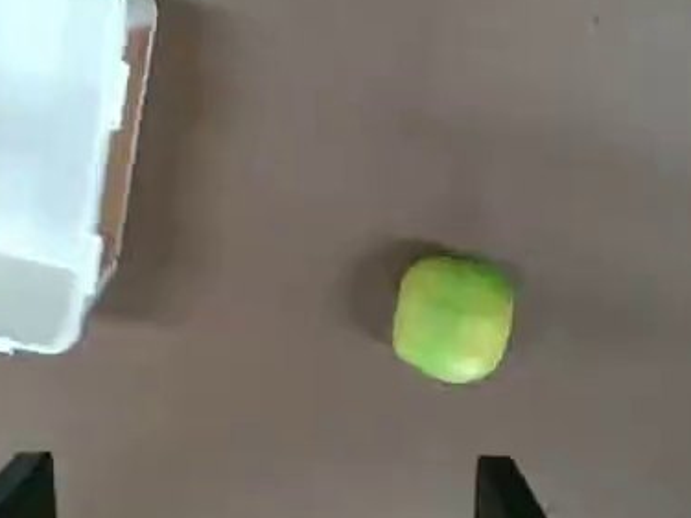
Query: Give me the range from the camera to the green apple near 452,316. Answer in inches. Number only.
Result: 17.6
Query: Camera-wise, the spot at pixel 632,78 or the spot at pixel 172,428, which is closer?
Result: spot at pixel 632,78
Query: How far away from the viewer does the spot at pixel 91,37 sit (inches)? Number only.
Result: 17.6
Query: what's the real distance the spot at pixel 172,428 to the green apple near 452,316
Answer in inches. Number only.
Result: 9.5
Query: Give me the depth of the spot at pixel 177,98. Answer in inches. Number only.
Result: 18.2
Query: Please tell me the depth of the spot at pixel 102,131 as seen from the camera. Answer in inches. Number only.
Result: 14.6
